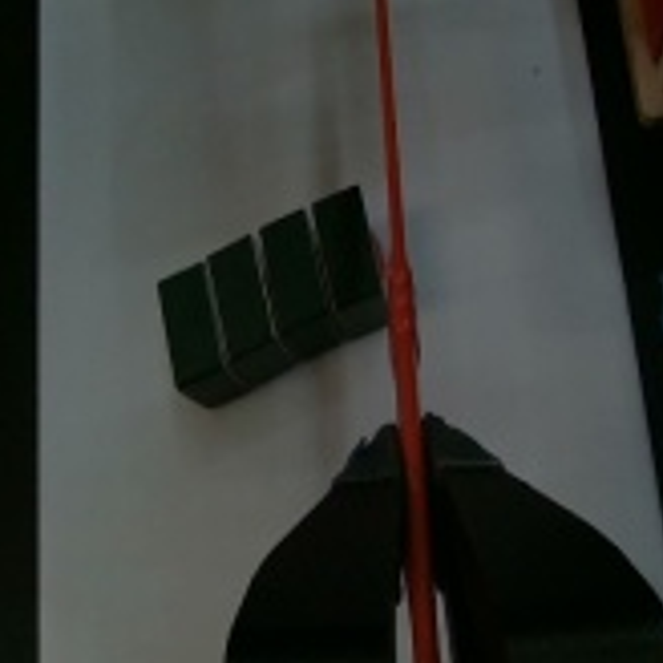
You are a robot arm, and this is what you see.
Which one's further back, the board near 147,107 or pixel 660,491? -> The board near 147,107
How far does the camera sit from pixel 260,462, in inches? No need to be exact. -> 11 inches
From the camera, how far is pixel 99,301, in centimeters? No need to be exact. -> 32 centimeters
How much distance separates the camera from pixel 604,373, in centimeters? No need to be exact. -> 26 centimeters
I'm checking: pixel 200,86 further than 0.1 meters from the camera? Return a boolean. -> True
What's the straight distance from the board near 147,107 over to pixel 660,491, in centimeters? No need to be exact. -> 28 centimeters
